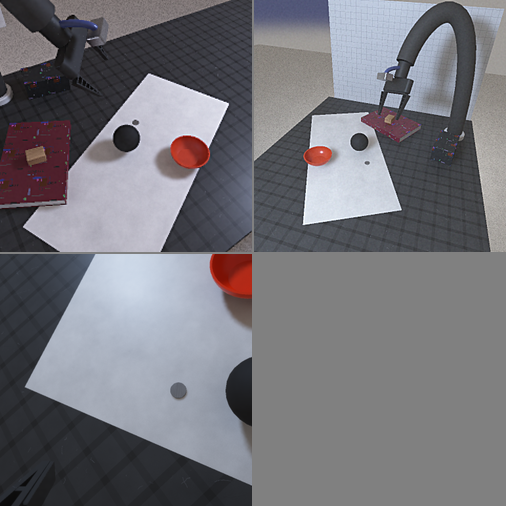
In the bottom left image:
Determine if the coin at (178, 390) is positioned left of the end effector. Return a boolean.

False

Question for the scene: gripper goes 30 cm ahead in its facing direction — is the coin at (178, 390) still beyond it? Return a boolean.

False

